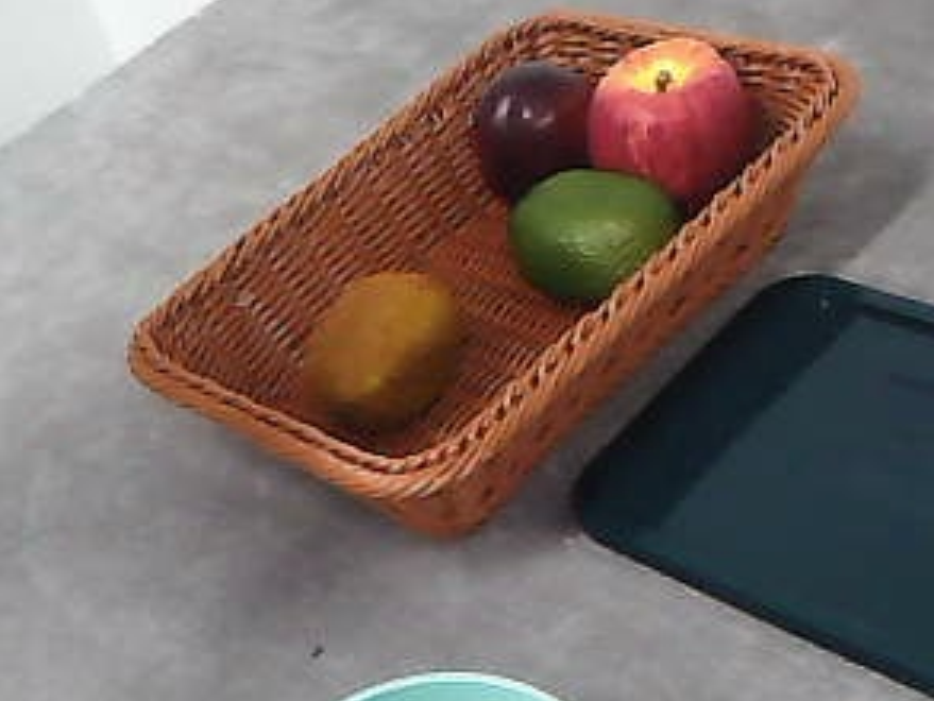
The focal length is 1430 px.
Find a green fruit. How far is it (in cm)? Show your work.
Position in the image: (597, 231)
Edge pixels: (528, 279), (642, 178)
Apparent size = sqrt((642 - 528)^2 + (279 - 178)^2) = 152 px
Actual size: about 6.2 cm
Depth = focal length * actual size / apparent size = 1430 * 6.2 / 152 = 58.3 cm
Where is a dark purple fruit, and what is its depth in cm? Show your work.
Position in the image: (533, 122)
Edge pixels: (480, 147), (592, 94)
Apparent size = sqrt((592 - 480)^2 + (147 - 94)^2) = 124 px
Actual size: about 5.5 cm
Depth = focal length * actual size / apparent size = 1430 * 5.5 / 124 = 63.4 cm
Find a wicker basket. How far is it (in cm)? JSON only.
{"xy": [282, 345], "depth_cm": 64.4}
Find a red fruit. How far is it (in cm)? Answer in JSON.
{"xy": [674, 116], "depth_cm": 58.7}
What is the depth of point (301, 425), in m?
0.531
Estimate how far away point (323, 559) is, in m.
0.574
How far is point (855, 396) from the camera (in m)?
0.553
